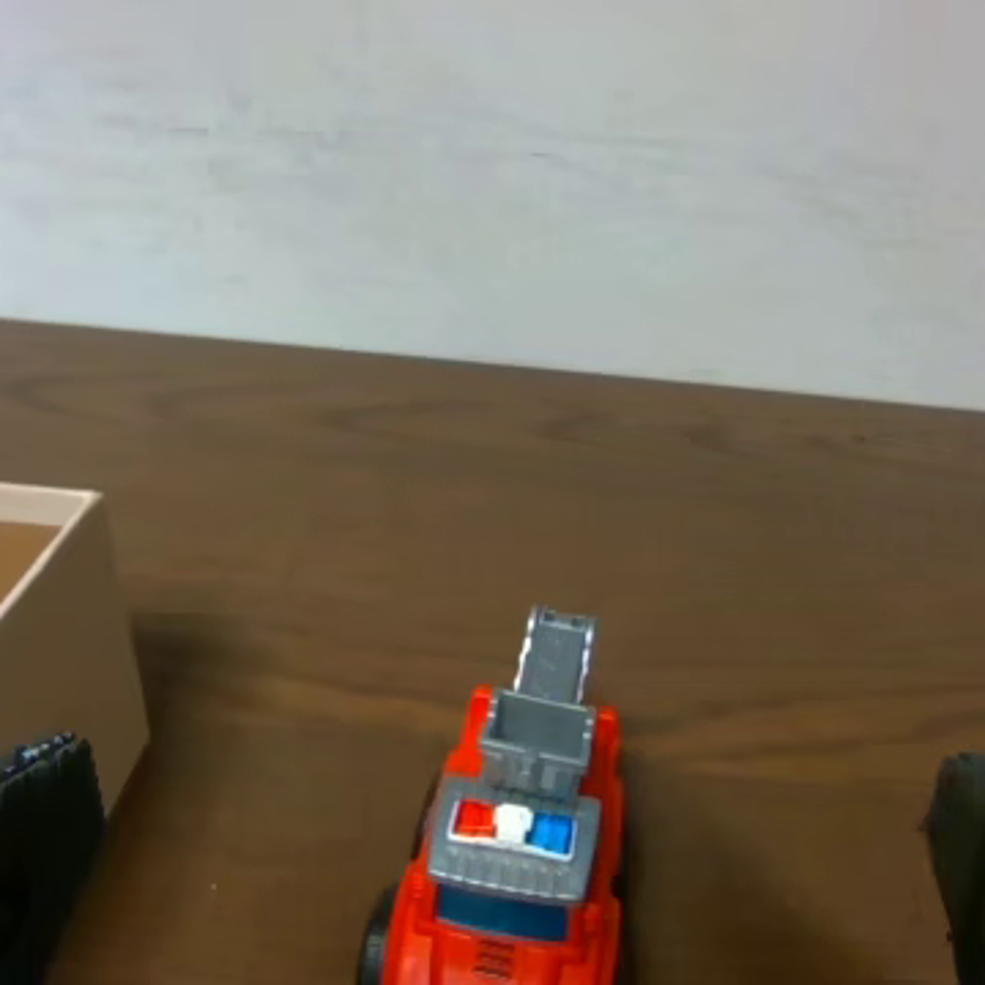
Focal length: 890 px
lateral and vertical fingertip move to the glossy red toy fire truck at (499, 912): left 2 mm, then down 108 mm
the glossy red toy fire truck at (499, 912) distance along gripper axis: 78 mm
